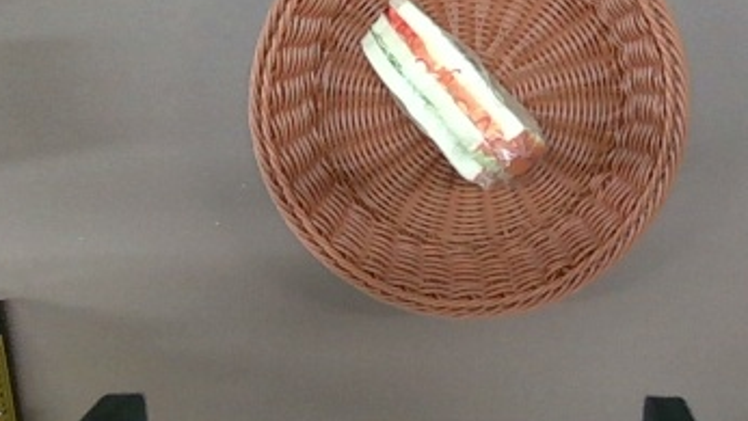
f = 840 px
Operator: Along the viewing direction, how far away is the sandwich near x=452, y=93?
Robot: Its depth is about 51.1 centimetres.
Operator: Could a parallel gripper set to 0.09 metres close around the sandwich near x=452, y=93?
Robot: yes
